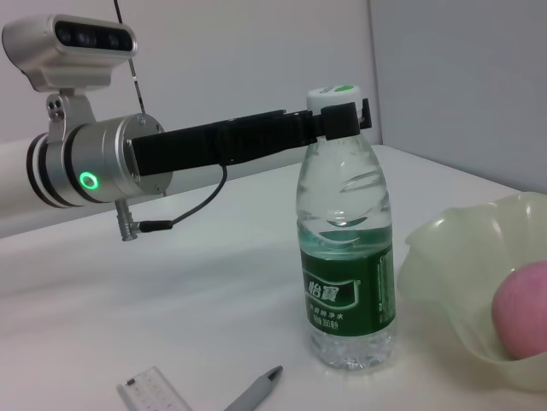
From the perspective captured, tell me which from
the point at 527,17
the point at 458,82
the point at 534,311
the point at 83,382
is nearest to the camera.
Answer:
the point at 534,311

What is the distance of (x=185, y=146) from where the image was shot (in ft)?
1.002

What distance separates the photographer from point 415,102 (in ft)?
2.400

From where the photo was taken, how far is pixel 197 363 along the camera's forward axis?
0.373 metres

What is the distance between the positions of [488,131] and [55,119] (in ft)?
1.554

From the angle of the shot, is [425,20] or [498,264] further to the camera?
[425,20]

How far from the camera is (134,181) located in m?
0.328

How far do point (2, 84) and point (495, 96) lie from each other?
1.972 feet

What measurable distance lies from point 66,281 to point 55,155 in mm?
225

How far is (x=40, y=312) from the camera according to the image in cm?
47.9

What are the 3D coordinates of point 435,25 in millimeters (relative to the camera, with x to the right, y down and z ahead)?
(195, -227, 652)

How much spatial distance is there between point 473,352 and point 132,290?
326mm

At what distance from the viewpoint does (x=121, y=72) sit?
2.382ft

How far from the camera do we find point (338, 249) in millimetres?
306

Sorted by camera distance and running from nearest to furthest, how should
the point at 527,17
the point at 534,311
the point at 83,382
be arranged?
the point at 534,311, the point at 83,382, the point at 527,17

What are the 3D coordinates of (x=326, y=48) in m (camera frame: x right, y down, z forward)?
(0.072, -0.241, 0.789)

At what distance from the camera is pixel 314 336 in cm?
34.7

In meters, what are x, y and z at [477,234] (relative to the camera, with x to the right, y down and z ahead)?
(0.156, 0.021, 0.411)

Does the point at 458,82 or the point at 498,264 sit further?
the point at 458,82

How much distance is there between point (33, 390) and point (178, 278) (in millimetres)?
162

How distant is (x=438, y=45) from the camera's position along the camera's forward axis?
657 millimetres

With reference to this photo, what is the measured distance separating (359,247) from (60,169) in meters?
0.203
